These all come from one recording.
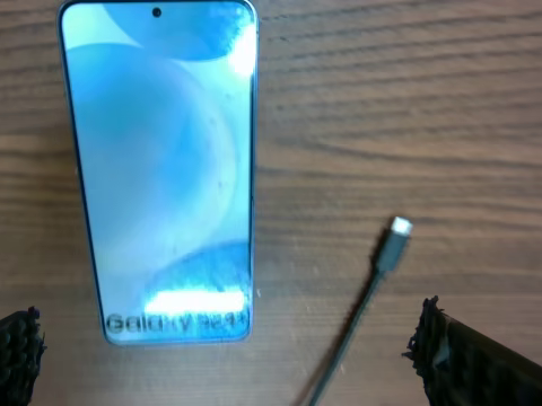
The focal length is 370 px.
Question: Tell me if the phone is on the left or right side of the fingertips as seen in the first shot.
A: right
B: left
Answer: B

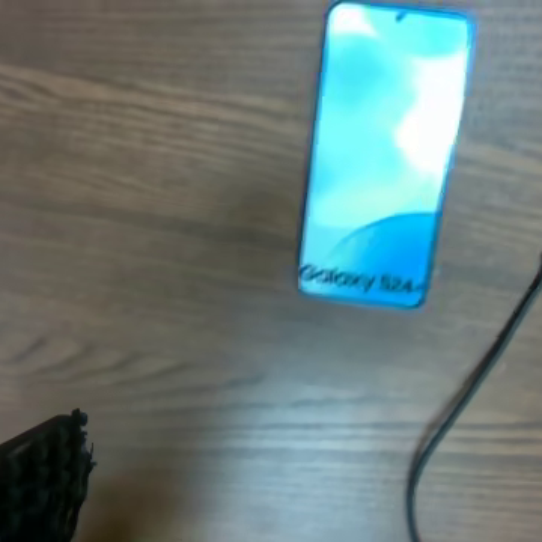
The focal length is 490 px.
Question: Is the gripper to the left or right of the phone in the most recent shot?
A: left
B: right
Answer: A

